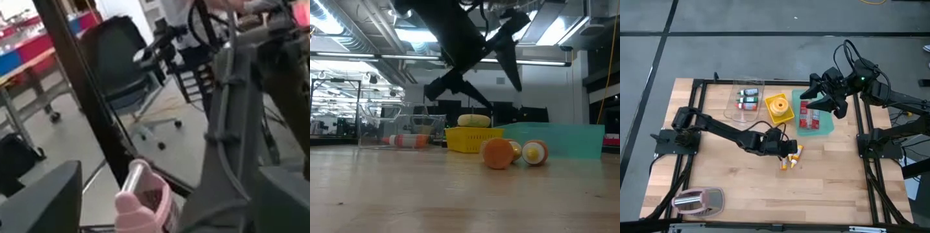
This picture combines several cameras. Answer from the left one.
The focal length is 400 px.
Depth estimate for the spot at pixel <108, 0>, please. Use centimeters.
509.8 cm
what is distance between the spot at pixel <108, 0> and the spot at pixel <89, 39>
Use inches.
70.2 in
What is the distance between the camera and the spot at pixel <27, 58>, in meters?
4.040 m
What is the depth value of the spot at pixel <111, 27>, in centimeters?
348.8 cm
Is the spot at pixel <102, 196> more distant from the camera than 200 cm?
yep
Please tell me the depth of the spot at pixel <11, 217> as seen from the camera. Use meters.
0.070 m
